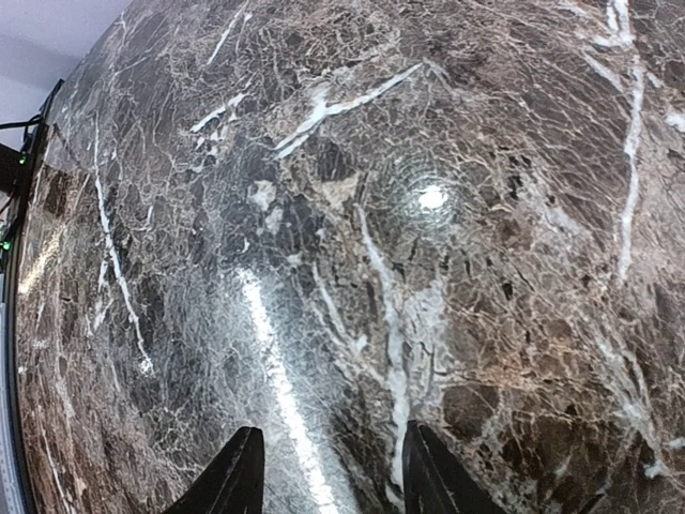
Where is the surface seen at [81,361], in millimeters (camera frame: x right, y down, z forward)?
(-161, 66, 191)

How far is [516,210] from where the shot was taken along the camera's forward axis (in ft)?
0.329

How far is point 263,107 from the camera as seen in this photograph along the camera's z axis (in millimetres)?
164

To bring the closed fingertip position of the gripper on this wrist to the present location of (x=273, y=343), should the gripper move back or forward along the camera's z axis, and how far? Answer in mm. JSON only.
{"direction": "forward", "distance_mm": 34}

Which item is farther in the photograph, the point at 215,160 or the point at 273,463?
the point at 215,160

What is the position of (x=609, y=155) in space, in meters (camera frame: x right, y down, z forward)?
(0.086, -0.032, 0.089)

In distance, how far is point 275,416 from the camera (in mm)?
120

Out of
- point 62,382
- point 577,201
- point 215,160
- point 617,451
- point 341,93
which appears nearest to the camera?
point 617,451

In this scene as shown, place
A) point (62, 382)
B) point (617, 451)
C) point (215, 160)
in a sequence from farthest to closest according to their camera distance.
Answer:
point (62, 382), point (215, 160), point (617, 451)

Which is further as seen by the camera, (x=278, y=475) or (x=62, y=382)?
(x=62, y=382)

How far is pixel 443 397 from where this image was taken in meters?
0.097

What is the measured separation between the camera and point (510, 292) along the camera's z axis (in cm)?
9.6

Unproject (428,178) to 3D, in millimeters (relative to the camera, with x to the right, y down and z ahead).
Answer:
(32, -26, 116)

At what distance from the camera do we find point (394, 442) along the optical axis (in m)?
0.099

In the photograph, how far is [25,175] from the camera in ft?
1.202

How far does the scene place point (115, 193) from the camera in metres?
0.216

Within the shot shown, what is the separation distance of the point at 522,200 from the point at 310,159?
0.266 ft

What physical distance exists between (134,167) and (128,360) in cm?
12.3

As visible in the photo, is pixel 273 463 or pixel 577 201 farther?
pixel 273 463

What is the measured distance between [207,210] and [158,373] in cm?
8.0

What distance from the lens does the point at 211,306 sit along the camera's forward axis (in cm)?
14.6

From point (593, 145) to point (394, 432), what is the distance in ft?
0.357

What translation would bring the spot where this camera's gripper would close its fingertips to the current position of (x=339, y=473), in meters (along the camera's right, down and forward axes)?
(0.002, 0.017, 0.010)

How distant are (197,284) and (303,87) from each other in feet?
0.330

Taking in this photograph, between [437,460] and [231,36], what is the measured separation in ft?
0.803

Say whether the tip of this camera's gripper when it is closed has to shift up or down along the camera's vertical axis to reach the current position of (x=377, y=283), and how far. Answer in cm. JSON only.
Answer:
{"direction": "up", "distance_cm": 4.4}

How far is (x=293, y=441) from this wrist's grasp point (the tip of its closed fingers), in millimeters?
27
